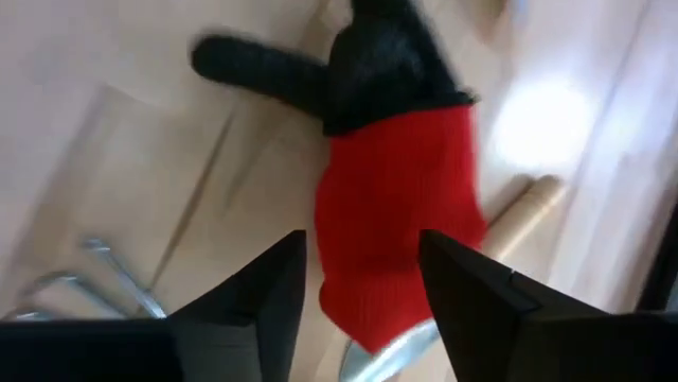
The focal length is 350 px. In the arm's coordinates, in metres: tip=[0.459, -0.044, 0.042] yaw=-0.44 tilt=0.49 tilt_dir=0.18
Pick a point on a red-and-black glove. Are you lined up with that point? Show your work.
Red-and-black glove: at (397, 202)
Going straight down, the gripper lands at: (347, 236)
Error right in the picture: about 0.015 m
Error up in the picture: about 0.014 m
Picture right, in the arm's axes = (cos(yaw), sin(yaw)) = (cos(-0.44), sin(-0.44)) = (0.905, -0.426)
Picture up, in the arm's axes = (-sin(yaw), cos(yaw)) = (0.426, 0.905)
Move = error right * picture right + error up * picture up = 0.015 * (0.905, -0.426) + 0.014 * (0.426, 0.905) = (0.020, 0.006) m
Target = tip + move = (0.459, -0.044) + (0.020, 0.006) = (0.479, -0.038) m
Length of the move = sqrt(0.020^2 + 0.006^2) = 0.021 m
Lined up (within 0.02 m)? 0.021 >= 0.02, so no
